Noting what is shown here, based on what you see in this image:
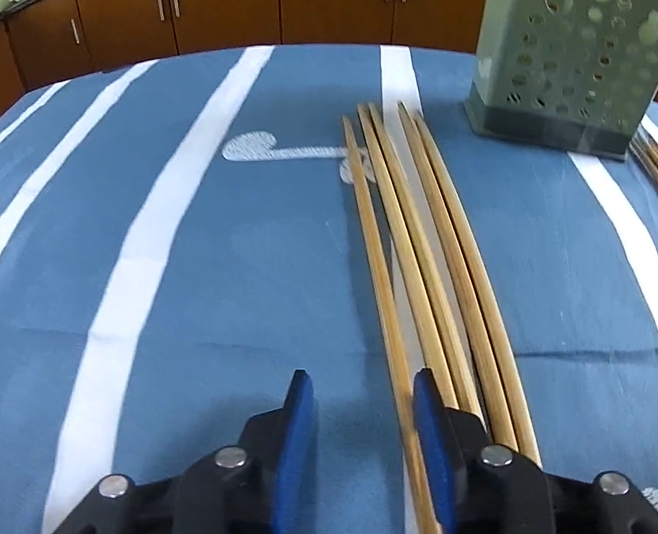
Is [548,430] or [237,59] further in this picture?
[237,59]

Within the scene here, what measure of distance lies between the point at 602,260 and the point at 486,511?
16.4 cm

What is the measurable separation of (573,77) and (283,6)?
1.228 m

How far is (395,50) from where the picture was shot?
34.6 centimetres

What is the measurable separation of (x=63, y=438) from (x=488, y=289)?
7.23 inches

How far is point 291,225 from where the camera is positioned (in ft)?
0.618

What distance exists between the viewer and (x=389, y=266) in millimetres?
172

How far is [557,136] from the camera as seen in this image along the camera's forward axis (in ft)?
0.758

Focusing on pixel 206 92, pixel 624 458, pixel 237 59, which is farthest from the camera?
pixel 237 59

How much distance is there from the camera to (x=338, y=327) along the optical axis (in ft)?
0.498

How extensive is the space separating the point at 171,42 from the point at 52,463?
146.5cm

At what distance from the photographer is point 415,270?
0.163 m

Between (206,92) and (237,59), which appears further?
(237,59)

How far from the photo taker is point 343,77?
0.301 m

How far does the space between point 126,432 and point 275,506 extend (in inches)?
3.54

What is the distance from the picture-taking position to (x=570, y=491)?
2.50 inches

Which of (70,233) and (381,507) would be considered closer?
(381,507)

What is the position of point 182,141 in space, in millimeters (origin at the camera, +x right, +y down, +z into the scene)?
(-99, -84, 245)

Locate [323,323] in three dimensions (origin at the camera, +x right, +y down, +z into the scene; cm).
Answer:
(-0.2, 2.2, 15.3)

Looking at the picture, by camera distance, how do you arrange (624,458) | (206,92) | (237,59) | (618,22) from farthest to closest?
(237,59) → (206,92) → (618,22) → (624,458)

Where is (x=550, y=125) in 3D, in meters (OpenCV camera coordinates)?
(0.147, -0.098, 0.226)

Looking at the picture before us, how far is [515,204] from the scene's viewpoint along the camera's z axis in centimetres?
19.8

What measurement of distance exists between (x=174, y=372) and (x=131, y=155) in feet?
0.558
